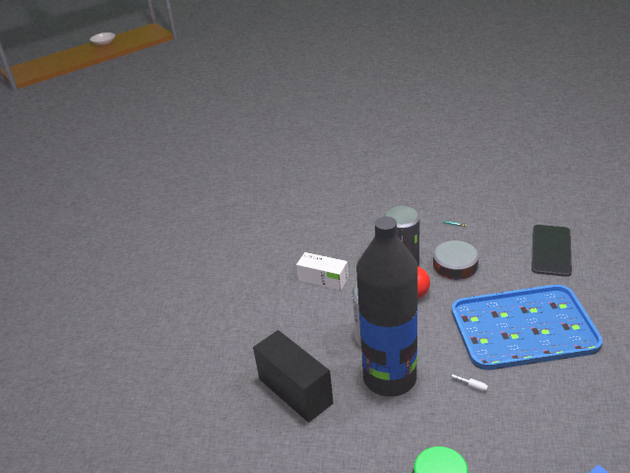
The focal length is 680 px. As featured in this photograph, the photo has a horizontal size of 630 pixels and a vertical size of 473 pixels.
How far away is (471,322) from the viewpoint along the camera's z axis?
47.06 inches

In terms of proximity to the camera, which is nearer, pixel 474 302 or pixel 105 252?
pixel 474 302

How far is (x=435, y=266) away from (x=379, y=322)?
346 millimetres

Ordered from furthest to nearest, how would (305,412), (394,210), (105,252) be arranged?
(105,252)
(394,210)
(305,412)

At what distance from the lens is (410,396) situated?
1083 mm

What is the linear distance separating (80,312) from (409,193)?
740 mm

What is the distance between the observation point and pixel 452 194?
1.514 m

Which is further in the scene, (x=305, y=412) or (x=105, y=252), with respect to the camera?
(x=105, y=252)

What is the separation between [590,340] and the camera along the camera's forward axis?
3.740 feet

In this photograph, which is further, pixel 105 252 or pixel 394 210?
pixel 105 252

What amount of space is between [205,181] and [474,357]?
2.667ft

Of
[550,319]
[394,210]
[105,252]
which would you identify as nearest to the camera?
[550,319]

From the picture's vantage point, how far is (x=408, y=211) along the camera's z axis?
1.271 m

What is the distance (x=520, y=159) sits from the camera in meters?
1.606

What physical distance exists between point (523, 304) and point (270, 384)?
47.4 cm

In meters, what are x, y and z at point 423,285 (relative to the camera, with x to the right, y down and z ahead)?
(0.195, 0.087, 1.226)

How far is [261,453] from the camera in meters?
1.022

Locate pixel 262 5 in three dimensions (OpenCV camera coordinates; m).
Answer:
(-0.202, -0.886, 2.623)

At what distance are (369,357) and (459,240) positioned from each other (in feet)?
1.254

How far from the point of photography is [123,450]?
1.047m

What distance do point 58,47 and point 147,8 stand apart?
1.415 ft

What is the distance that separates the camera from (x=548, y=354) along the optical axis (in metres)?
1.111

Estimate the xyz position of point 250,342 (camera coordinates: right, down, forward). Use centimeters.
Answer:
(-11.4, 18.7, 120.7)
